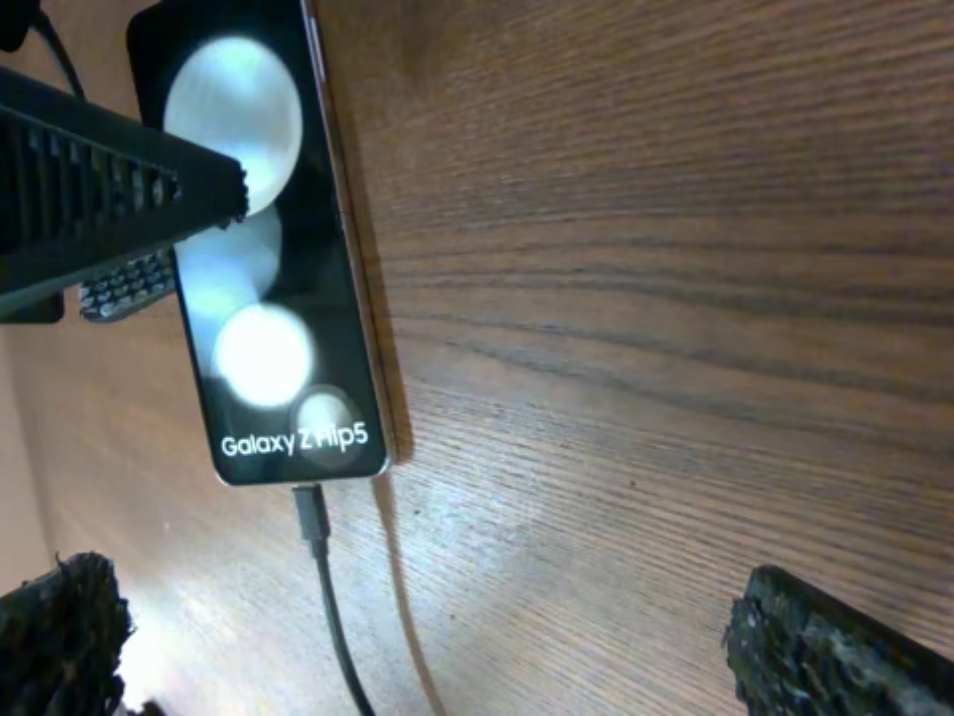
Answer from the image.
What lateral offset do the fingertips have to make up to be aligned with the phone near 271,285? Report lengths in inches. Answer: 2.2 in left
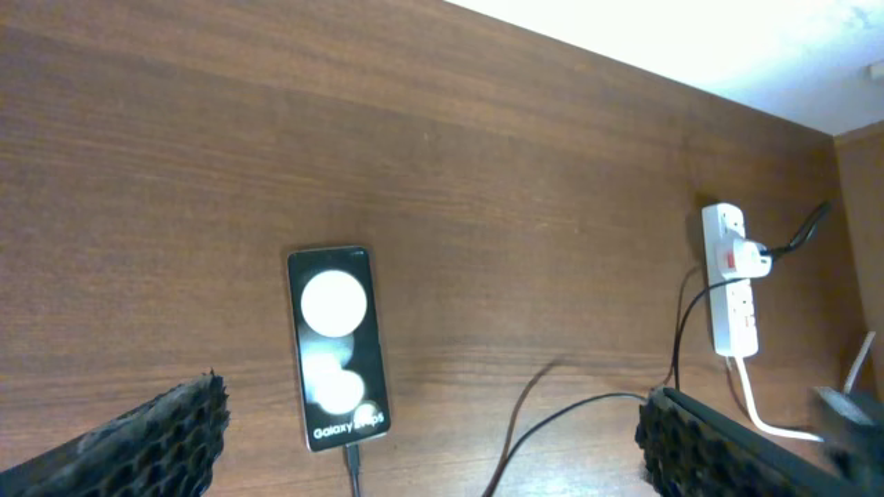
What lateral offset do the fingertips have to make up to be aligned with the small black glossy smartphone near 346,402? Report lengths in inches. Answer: 3.2 in left
